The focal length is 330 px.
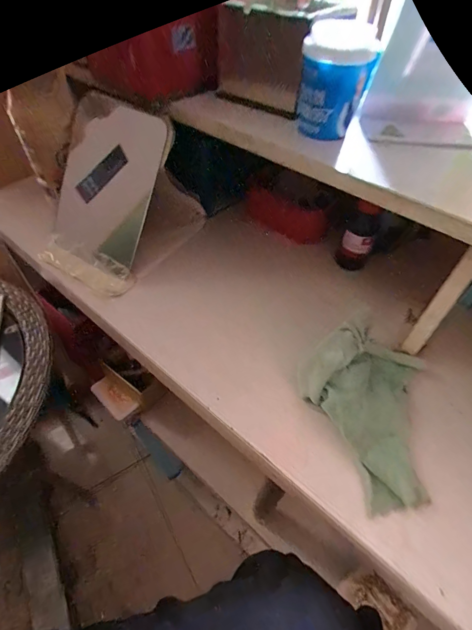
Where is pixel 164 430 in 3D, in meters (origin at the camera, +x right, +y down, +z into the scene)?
(-0.157, 0.253, 0.733)

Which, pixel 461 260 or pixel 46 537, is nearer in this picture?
pixel 461 260

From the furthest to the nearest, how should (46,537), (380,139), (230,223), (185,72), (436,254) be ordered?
(46,537) > (230,223) > (436,254) > (380,139) > (185,72)

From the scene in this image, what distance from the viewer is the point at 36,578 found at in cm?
88.4

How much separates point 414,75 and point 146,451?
1.025 metres

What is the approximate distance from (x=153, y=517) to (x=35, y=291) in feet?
2.383

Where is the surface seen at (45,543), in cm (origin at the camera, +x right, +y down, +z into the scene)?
(-52.3, 62.7, 91.6)

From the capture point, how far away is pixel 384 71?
0.307 meters

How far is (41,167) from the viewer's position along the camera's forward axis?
0.408m

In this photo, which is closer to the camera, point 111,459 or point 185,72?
point 185,72

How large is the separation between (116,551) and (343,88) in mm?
1169

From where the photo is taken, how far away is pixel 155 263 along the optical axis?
0.487m

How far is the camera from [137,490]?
3.214 ft

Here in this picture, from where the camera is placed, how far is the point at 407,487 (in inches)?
10.78

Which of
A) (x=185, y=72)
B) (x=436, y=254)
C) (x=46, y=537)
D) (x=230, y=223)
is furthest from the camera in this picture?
(x=46, y=537)

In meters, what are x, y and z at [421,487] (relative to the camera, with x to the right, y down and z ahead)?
(0.153, 0.142, 0.274)

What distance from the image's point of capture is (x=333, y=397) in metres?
0.288

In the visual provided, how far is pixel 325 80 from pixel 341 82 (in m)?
0.014

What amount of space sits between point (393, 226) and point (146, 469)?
0.932 m

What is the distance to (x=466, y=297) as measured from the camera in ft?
1.306

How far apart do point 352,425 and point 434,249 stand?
258mm

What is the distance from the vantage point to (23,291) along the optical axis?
66.7 cm

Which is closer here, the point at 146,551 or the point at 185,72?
the point at 185,72
